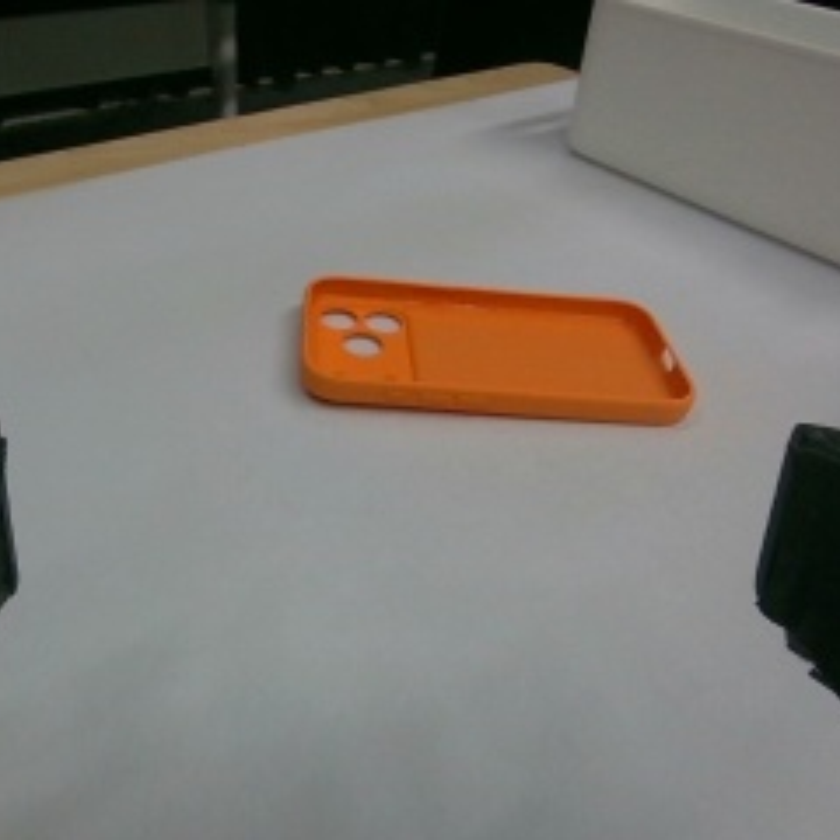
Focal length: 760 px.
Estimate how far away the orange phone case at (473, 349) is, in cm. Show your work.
Physical size ≈ 15.4 cm
Edges: (306, 336), (679, 365)
Size in pixels = sqrt((679 - 306)^2 + (365 - 336)^2) = 374 px
Distance = focal length * physical size / size in pixels = 760 * 15.4 / 374 = 31.3 cm
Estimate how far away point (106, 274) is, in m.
0.348
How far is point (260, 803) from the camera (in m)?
0.175
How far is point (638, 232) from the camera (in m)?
0.413
